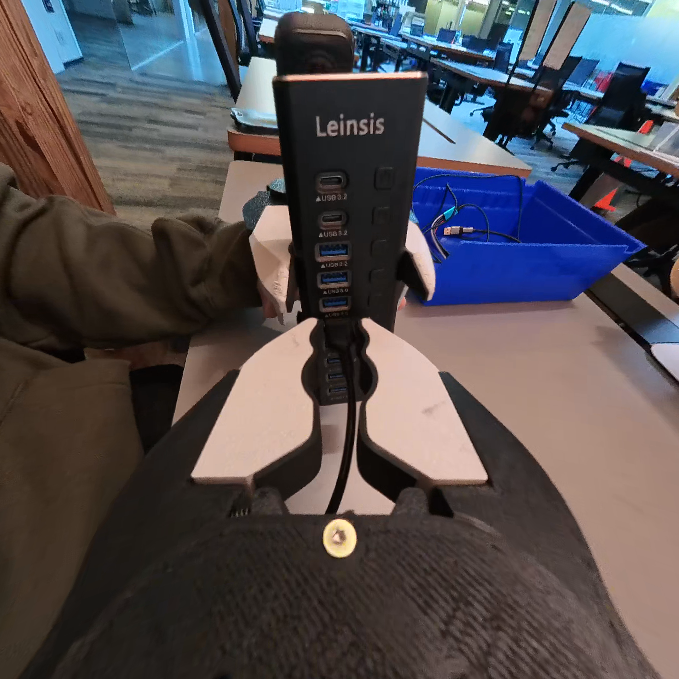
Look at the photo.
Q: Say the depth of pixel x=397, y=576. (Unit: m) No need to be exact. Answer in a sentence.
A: Looking through the camera, pixel x=397, y=576 is about 0.05m away.
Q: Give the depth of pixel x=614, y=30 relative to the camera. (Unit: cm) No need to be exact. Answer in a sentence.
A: Looking through the camera, pixel x=614, y=30 is about 426cm away.
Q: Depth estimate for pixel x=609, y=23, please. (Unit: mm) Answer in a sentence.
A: Along the camera's viewing axis, pixel x=609, y=23 is 4277mm out.
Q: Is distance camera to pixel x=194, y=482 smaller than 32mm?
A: No
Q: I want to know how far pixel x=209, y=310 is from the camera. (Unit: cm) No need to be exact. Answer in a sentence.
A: Relative to the camera, pixel x=209, y=310 sits at a depth of 27cm.
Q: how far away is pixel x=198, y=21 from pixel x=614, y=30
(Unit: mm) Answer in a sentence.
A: The distance separating pixel x=614, y=30 and pixel x=198, y=21 is roughly 6224mm.
